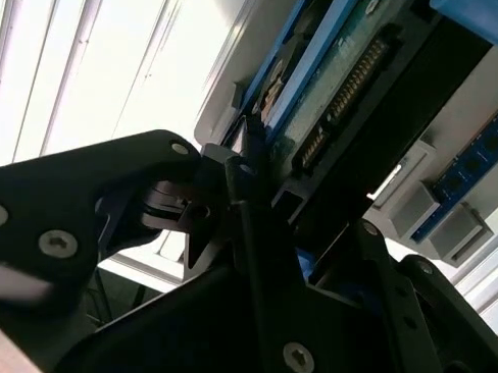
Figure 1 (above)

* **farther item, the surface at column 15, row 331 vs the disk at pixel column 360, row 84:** disk at pixel column 360, row 84
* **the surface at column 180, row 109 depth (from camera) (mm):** 259
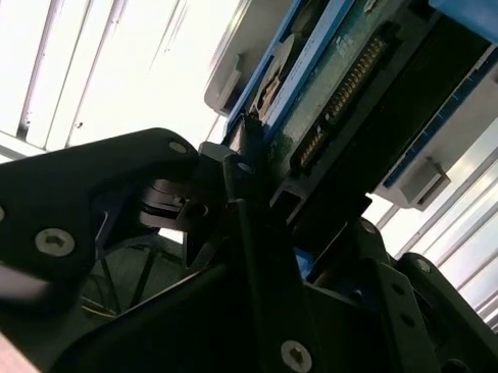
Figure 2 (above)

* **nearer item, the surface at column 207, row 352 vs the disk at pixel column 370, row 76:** surface at column 207, row 352
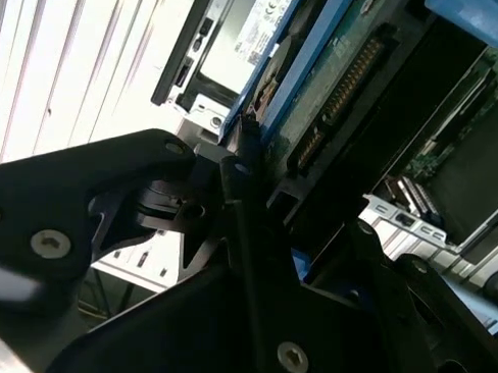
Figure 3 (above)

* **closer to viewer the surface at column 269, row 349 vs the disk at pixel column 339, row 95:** surface at column 269, row 349
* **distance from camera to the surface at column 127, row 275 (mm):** 680
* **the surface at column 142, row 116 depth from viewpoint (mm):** 532
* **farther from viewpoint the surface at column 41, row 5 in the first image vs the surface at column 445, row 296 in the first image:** surface at column 41, row 5 in the first image
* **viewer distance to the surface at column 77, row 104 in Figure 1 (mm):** 260
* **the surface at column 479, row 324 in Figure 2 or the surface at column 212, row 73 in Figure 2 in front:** surface at column 479, row 324 in Figure 2
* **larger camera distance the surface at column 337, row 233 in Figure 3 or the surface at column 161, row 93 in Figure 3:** surface at column 161, row 93 in Figure 3
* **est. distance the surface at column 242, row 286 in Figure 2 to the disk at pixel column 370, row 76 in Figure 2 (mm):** 61
